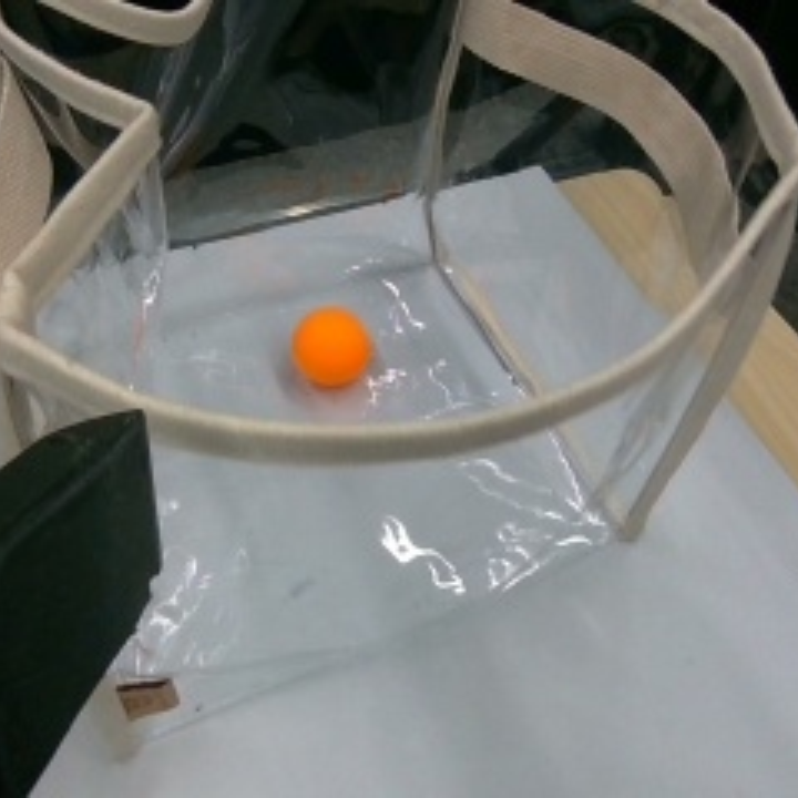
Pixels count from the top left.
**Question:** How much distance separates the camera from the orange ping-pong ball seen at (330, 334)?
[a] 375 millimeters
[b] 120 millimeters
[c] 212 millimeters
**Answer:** a

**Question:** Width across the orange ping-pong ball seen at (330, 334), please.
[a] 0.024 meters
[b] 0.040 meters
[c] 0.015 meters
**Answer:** b

